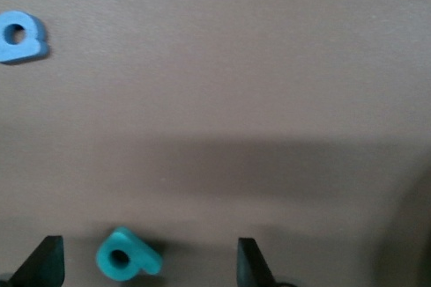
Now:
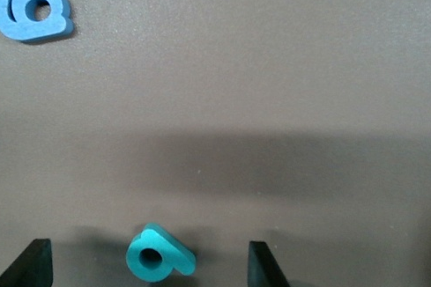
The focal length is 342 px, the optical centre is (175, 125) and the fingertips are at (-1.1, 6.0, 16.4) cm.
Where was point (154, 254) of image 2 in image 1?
[123, 256]
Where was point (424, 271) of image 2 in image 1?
[374, 263]
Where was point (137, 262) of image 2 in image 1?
[106, 263]
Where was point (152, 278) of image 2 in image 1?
[121, 278]
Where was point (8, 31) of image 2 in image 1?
out of view
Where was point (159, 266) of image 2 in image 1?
[127, 266]
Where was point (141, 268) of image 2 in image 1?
[110, 268]
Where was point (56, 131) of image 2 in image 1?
[33, 143]
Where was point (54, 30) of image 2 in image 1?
[29, 52]
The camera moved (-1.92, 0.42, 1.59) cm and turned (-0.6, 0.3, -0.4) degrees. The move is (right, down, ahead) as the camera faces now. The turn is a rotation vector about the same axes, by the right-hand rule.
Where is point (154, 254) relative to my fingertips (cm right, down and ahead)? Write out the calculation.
In image 1: (123, 256)
Lens distortion: small
Without the rotation = (123, 256) rotated by (0.6, -0.3, 0.4) degrees = (120, 252)
Shift in x = 120 - 154 = -34 px
Pixels from centre = 120 - 175 = -55 px
Depth = (focal length * move right - pixels from centre * move ahead) / shift = (342 * (-1.92) - (-55) * 1.59) / (-34) = (-656.64 - (-87.45)) / (-34) = -569.19 / (-34) = 16.7 cm
Right of the camera = (x - centre x) * depth / focal length = (154 - 175) * 16.7 / 342 = -1.0 cm
Down from the camera = (y - centre y) * depth / focal length = (254 - 125) * 16.7 / 342 = 6.3 cm
From the fingertips = (right, down, depth) - fingertips = (-1.0, 6.3, 16.7) - (-1.1, 6.0, 16.4) = (0.1, 0.3, 0.3) cm
Would closing now pinch that exact spot? yes
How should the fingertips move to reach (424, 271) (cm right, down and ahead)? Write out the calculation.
In image 1: (374, 263)
Lens distortion: small
Without the rotation = (374, 263) rotated by (0.6, -0.3, 0.4) degrees = (370, 260)
Shift in x = 370 - 424 = -54 px
Pixels from centre = 370 - 175 = 195 px
Depth = (focal length * move right - pixels from centre * move ahead) / shift = (342 * (-1.92) - 195 * 1.59) / (-54) = (-656.64 - 310.05) / (-54) = -966.69 / (-54) = 17.9 cm
Right of the camera ≈ 13.2 cm
Down from the camera ≈ 7.8 cm
From the fingertips = (right, down, depth) - fingertips = (13.2, 7.8, 17.9) - (-1.1, 6.0, 16.4) = (14.3, 1.8, 1.5) cm
Would closing now pinch that exact spot? no
